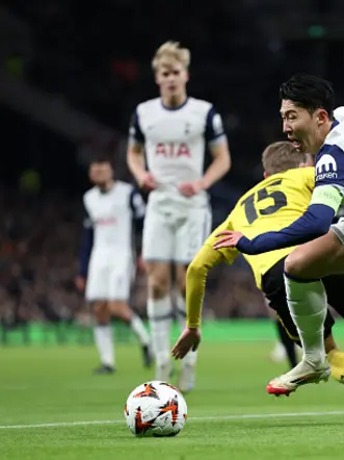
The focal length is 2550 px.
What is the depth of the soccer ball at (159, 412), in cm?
1274.2
